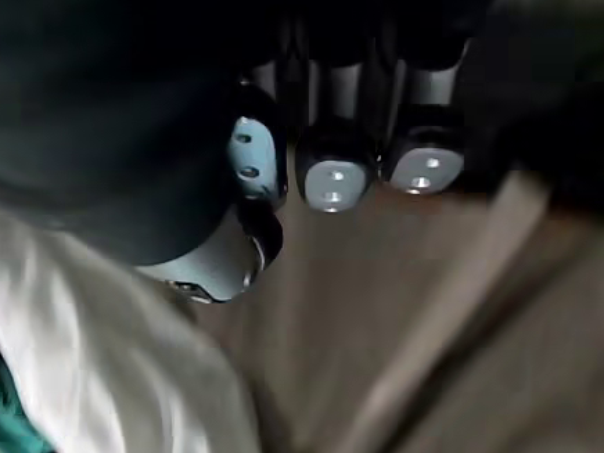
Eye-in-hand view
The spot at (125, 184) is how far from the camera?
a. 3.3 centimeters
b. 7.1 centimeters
b
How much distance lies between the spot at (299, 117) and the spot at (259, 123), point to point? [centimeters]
1.3 centimeters
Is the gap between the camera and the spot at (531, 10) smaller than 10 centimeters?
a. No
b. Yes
a
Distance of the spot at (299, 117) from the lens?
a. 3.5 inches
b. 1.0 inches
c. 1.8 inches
a
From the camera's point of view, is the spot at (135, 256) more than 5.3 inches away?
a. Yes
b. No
b
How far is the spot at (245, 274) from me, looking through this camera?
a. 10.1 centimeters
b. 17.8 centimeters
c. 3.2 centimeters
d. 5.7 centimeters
a
